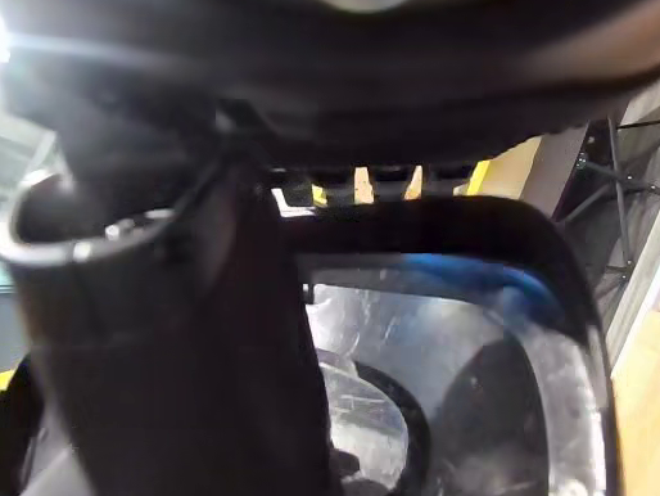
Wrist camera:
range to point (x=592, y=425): 8.5 cm.
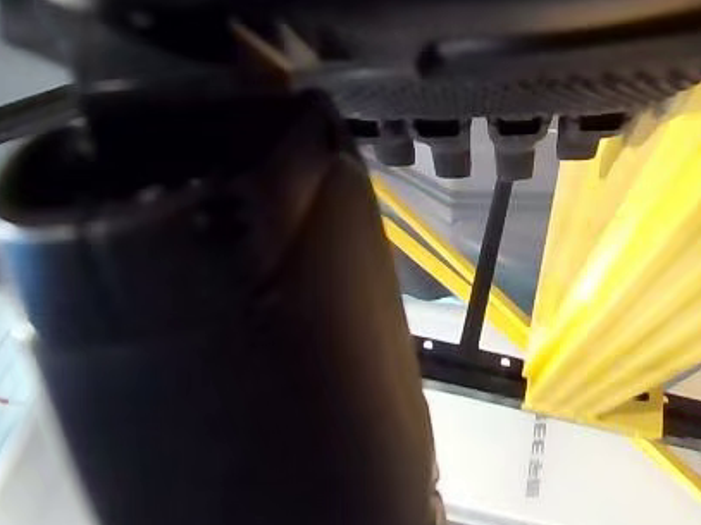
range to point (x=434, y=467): 8.7 cm.
